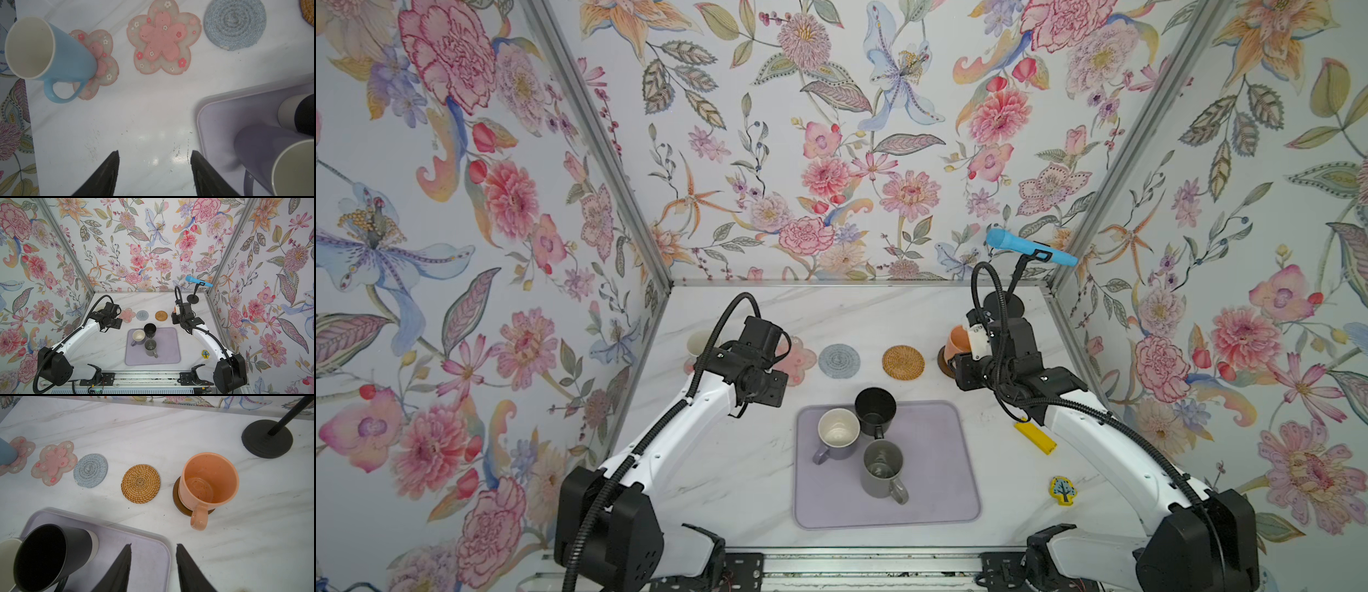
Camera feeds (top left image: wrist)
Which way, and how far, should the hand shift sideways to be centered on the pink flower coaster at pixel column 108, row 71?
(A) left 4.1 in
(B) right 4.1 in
(A)
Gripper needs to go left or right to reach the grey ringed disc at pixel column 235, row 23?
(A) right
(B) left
(A)
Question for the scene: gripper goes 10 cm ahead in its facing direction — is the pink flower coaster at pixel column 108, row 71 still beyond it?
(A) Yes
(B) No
(A)
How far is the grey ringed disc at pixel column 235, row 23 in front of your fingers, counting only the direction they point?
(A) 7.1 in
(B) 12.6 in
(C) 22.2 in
(A)
